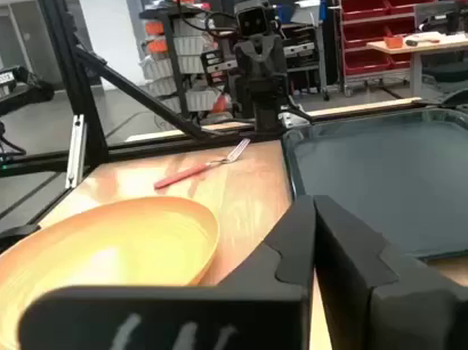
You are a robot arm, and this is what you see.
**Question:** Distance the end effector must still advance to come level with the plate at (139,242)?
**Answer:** 27.7 cm

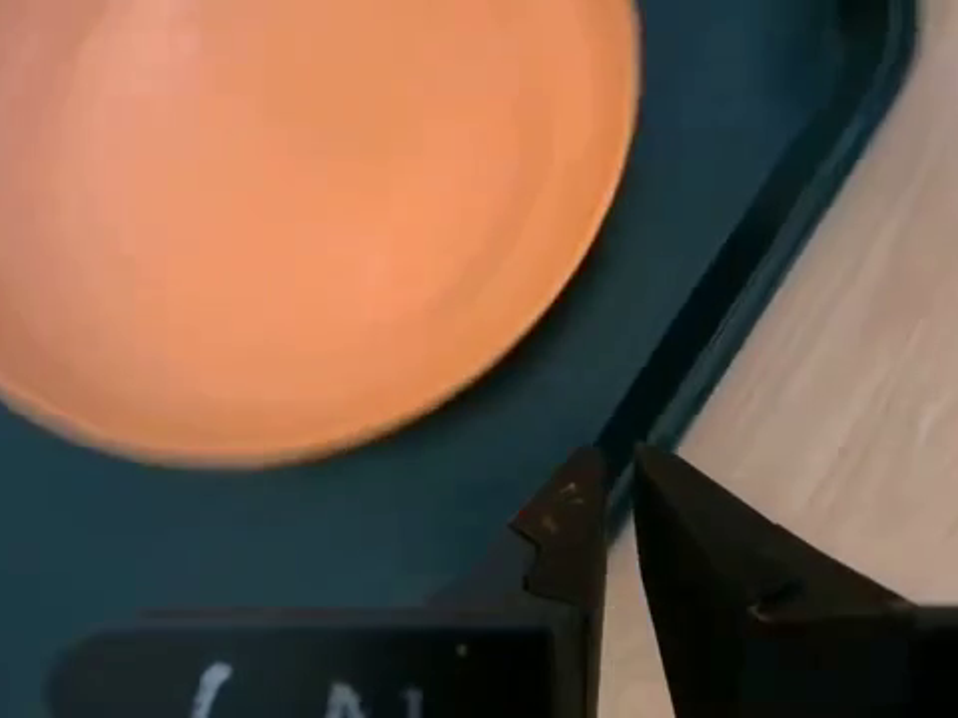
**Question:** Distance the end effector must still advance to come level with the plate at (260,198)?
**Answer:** 14.8 cm

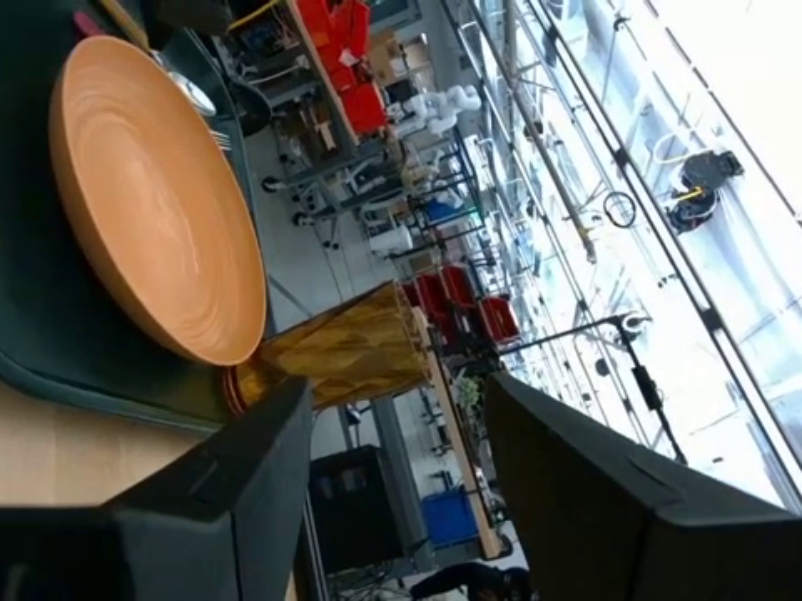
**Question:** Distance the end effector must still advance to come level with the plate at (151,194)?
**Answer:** 32.3 cm

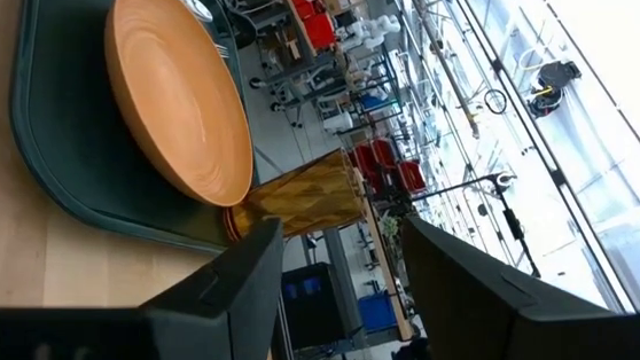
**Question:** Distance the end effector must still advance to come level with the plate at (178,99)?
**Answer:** 32.1 cm

